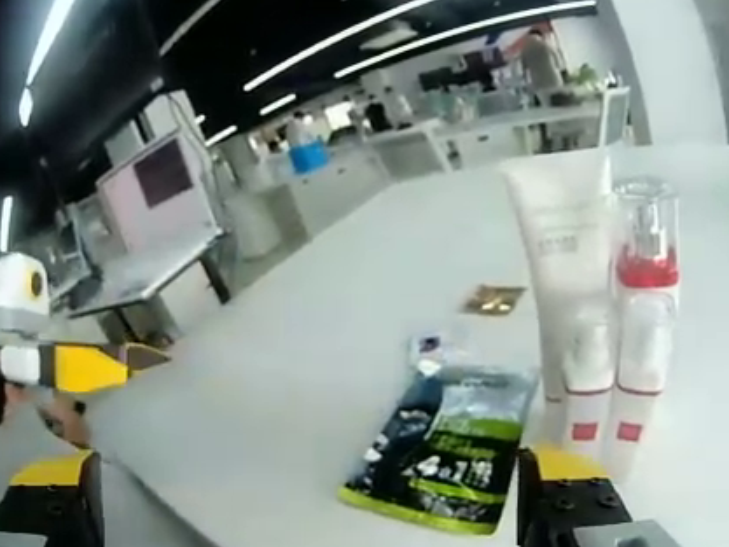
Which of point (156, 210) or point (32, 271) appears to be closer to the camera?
point (32, 271)

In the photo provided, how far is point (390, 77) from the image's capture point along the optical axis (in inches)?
177.76

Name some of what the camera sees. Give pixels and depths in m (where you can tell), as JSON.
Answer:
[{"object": "dark green packet", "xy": [448, 444], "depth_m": 0.251}, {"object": "tall white tube", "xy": [560, 263], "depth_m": 0.182}, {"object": "white table", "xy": [280, 399], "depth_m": 0.375}, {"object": "small sachet", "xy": [432, 346], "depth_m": 0.380}, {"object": "red band", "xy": [649, 275]}]

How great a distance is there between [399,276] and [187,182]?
18.95 inches

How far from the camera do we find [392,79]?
14.851 ft

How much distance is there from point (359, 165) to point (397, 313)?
2.388 m

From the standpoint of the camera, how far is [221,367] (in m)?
0.484

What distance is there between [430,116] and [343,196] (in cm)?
256.9

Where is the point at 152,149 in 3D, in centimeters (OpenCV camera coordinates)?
(-45.4, -28.4, 68.9)

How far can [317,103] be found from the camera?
4.748 metres

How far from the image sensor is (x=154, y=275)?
0.598m

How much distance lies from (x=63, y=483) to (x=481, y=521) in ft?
0.715

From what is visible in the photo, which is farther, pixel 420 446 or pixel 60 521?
pixel 420 446

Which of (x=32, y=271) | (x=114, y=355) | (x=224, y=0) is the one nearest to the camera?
(x=114, y=355)

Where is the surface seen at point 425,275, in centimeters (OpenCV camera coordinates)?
(9.1, 0.2, 54.6)

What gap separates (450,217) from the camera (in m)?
0.764

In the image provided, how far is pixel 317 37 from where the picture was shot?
13.054ft

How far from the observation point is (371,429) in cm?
29.8
